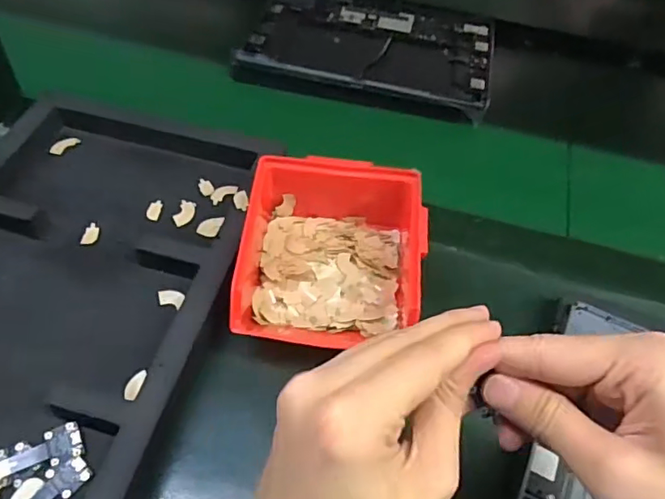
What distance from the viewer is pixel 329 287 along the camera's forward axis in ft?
1.315

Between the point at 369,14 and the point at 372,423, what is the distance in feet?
1.739

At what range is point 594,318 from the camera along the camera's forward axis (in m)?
0.380

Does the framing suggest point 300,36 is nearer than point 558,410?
No

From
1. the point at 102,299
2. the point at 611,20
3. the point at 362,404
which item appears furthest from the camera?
the point at 611,20

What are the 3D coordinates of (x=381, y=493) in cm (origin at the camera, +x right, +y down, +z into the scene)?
(1.8, 8.8, 19.6)

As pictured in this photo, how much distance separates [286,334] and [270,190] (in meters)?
0.117

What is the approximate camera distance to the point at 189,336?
1.138 feet

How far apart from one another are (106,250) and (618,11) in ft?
3.492

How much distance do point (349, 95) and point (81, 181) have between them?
0.266m

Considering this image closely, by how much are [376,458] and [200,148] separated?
40.1cm

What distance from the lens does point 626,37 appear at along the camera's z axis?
3.503ft

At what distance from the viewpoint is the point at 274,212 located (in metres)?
0.437

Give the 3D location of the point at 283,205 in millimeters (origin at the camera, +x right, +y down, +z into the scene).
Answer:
(-39, -35, 435)

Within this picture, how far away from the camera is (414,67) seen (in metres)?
0.564

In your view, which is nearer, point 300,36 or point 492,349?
point 492,349

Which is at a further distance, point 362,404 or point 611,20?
point 611,20

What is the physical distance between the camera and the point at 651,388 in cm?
20.8

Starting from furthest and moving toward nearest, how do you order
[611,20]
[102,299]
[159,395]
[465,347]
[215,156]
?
[611,20] > [215,156] > [102,299] > [159,395] > [465,347]

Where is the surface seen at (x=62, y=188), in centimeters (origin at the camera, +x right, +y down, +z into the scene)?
(-21.2, -4.8, 42.8)

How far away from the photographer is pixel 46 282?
0.384 metres

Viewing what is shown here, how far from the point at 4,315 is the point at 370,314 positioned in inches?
9.76

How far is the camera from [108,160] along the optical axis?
18.04 inches
